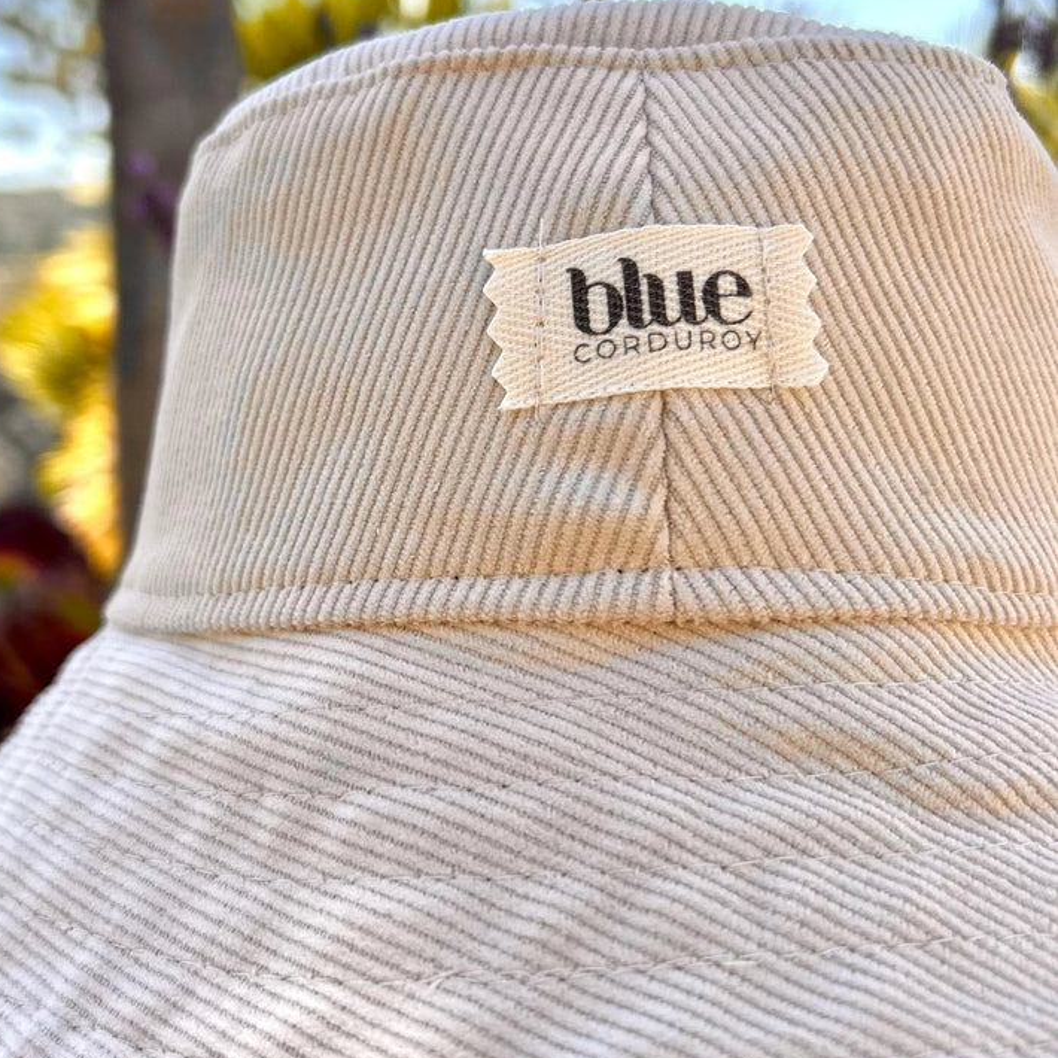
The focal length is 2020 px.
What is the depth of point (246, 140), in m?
0.340
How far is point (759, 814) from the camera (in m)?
0.282
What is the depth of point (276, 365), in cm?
32.7
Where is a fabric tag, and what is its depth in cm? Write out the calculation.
Position in the image: (653, 313)
Edge pixels: (486, 328), (808, 301)
Size in the image = sqrt((808 - 486)^2 + (328 - 301)^2) = 323 px
True size: about 4.8 cm
Distance from the camera = focal length * true size / size in the image = 2020 * 4.8 / 323 = 30.0 cm
